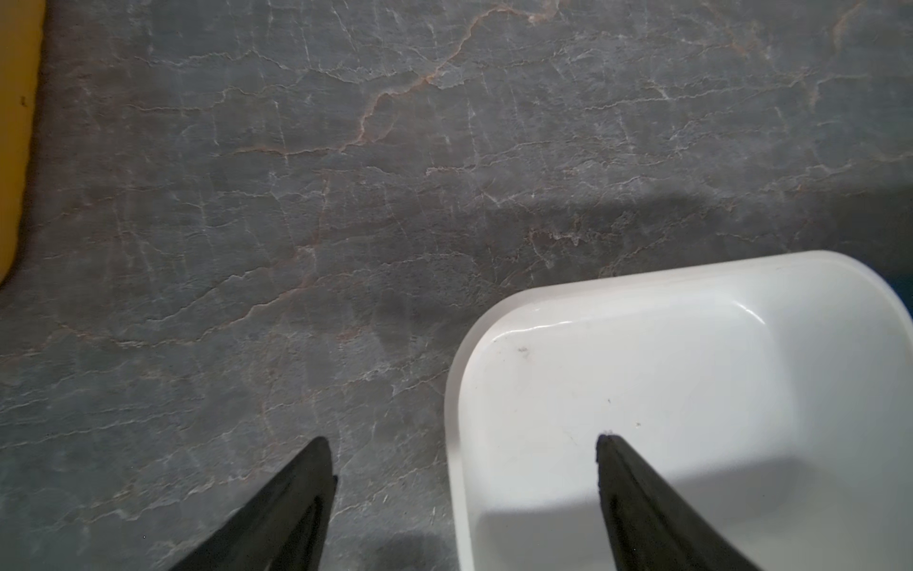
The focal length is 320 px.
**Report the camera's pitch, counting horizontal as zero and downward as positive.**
About 79°.

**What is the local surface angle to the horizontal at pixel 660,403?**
About 1°.

